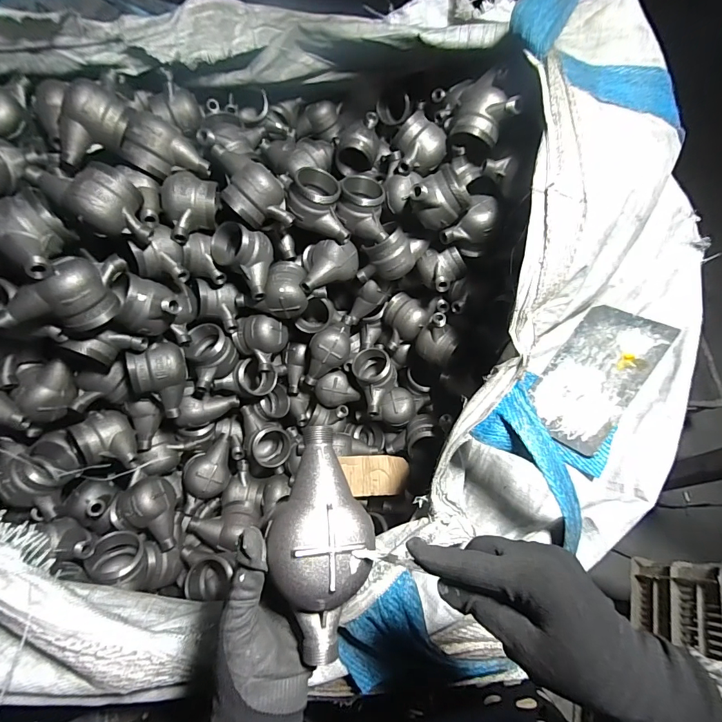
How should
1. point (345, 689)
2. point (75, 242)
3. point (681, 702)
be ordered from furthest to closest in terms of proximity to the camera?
point (75, 242), point (345, 689), point (681, 702)

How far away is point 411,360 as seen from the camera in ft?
2.693

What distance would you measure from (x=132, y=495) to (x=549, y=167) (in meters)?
0.812

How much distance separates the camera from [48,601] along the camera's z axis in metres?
0.345

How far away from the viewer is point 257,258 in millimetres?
649

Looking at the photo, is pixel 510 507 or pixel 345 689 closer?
pixel 345 689

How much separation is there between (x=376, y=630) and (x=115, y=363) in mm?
558

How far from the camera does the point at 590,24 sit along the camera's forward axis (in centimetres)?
59.7

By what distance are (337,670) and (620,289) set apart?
0.666 meters

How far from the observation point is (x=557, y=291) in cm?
50.9

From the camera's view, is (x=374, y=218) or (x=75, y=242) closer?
(x=75, y=242)

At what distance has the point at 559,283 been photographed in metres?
0.504

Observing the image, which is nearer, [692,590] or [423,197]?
[423,197]

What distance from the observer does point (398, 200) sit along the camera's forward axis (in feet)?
2.169

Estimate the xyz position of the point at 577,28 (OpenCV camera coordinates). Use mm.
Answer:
(346, -533, 605)

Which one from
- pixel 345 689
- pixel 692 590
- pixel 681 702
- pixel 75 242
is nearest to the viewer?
pixel 681 702

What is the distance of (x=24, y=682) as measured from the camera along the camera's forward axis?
0.347 m

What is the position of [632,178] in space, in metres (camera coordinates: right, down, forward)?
(0.365, -0.245, 0.508)

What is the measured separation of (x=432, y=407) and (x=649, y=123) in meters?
0.576

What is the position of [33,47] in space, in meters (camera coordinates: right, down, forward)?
(-0.500, -0.479, 0.578)

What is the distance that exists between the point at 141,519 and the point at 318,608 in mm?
516

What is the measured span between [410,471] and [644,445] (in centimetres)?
40.7

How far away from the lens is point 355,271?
0.701 m
